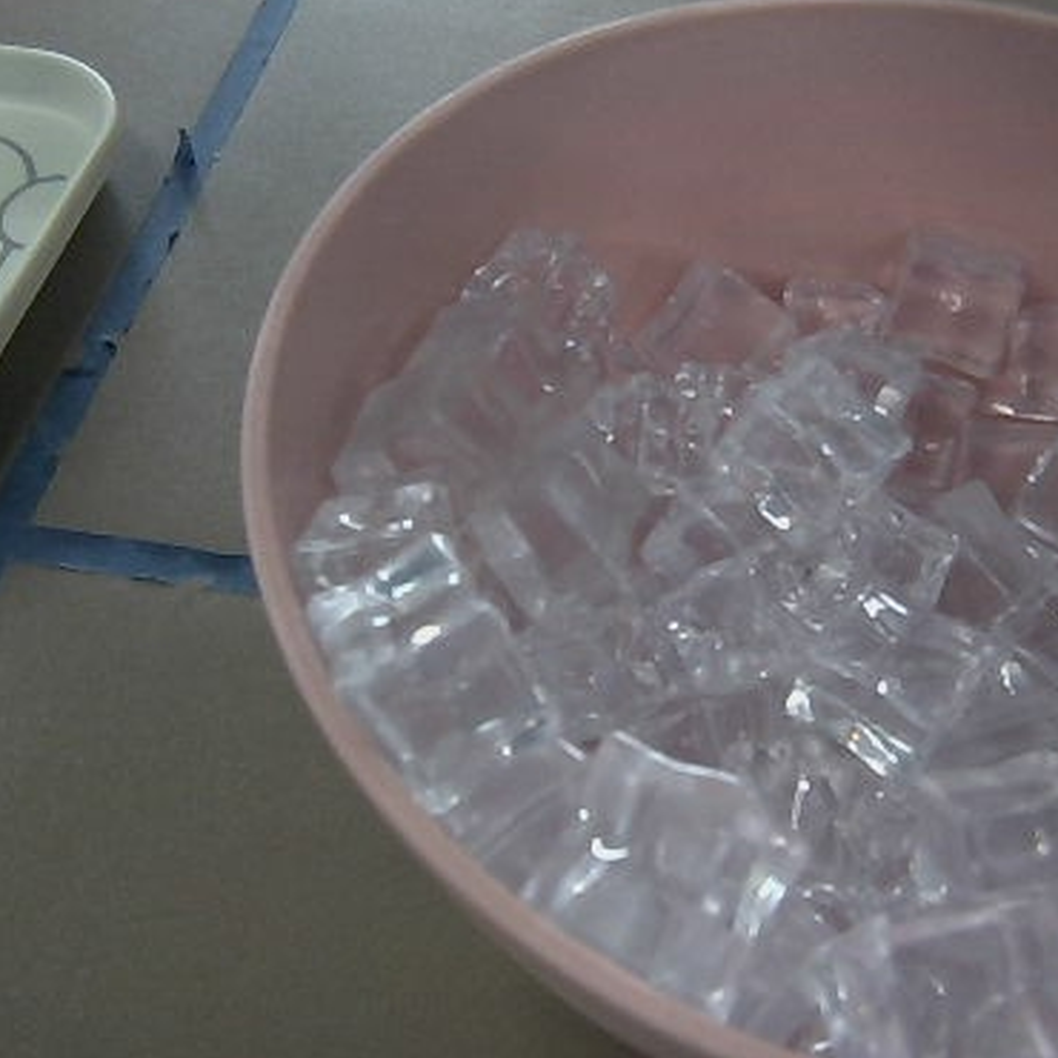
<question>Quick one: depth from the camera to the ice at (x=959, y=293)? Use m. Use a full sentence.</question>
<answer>The ice at (x=959, y=293) appears at a camera distance of 0.250 m.</answer>
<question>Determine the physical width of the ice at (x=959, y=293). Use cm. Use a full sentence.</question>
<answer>In reality, the ice at (x=959, y=293) is 2.2 cm wide.</answer>
